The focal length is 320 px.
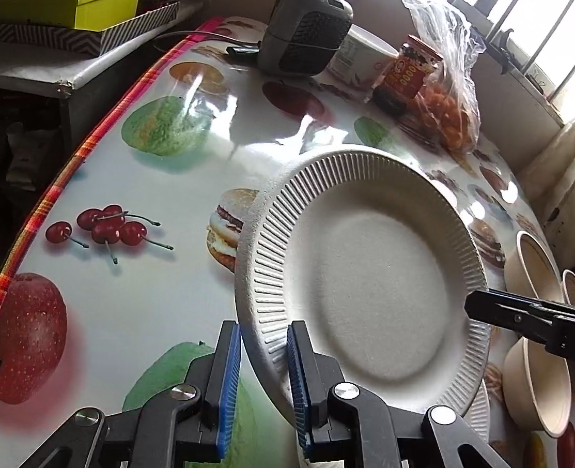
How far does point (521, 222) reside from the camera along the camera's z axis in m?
0.480

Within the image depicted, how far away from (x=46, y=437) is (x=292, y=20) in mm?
439

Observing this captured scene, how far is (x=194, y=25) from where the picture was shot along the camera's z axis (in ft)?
1.876

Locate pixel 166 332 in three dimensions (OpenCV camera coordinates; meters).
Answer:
(-0.068, 0.055, 0.164)

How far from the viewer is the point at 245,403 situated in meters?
0.157

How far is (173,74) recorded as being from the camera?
12.32 inches

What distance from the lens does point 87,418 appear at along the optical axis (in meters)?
0.057

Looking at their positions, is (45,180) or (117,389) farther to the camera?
(45,180)

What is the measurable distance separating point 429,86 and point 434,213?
0.418 m

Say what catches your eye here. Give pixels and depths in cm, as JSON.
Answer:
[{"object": "jar", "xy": [410, 71], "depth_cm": 42.0}, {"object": "grey fan heater", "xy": [304, 32], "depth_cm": 33.8}]

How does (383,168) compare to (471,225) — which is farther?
(471,225)

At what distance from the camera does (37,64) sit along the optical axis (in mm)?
261

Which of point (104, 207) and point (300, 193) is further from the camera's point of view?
point (104, 207)

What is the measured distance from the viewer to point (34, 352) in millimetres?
123

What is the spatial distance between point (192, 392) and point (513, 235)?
1.798 ft

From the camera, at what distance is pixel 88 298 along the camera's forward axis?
0.154m

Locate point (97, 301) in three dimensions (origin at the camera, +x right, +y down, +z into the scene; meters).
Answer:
(-0.108, 0.038, 0.156)
